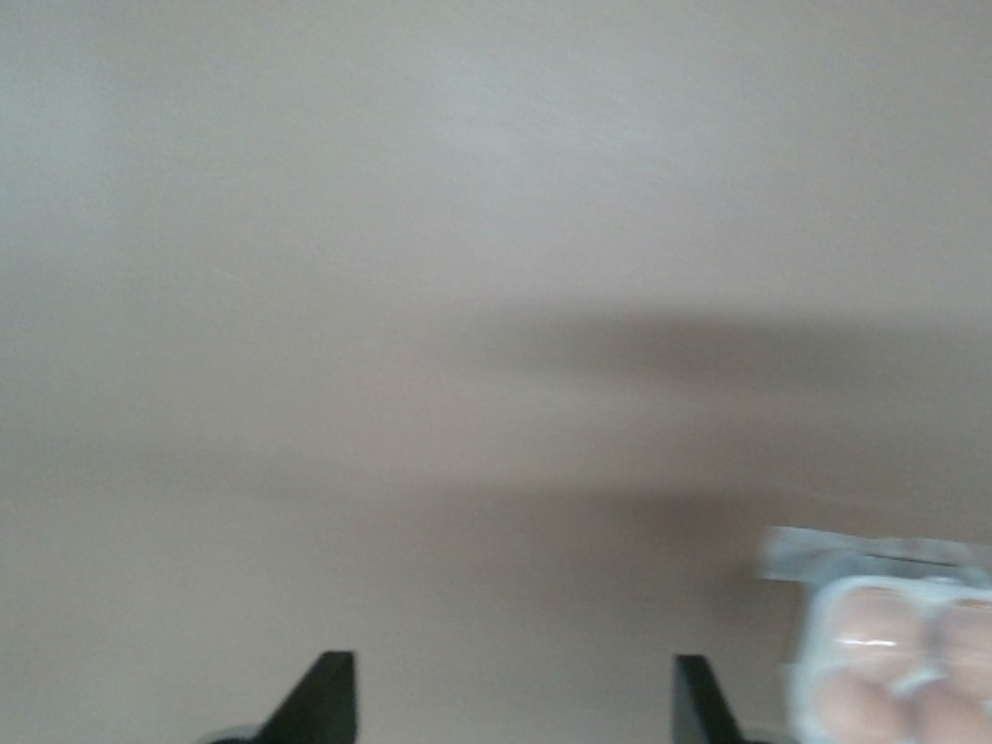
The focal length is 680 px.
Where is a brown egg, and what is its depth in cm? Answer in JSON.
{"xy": [855, 711], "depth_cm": 33.1}
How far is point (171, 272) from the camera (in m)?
0.336
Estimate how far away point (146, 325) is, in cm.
34.6
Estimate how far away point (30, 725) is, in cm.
43.9
